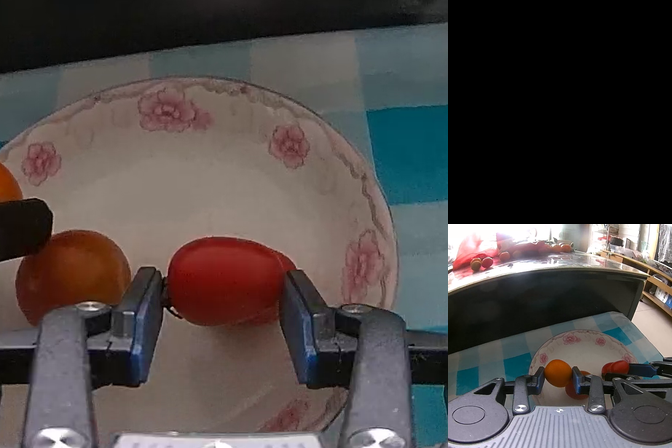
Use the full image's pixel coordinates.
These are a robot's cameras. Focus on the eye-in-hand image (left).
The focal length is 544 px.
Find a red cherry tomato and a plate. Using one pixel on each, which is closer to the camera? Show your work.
Red cherry tomato: at (224, 281), depth ≈ 13.4 cm
Plate: at (168, 106), depth ≈ 24.6 cm
Comparison: 13.4 < 24.6
Closer to the camera: red cherry tomato
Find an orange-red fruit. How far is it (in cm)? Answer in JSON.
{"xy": [68, 275], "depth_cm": 16.3}
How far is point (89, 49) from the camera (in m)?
0.305
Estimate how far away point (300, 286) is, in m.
0.124
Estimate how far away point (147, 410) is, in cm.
17.5
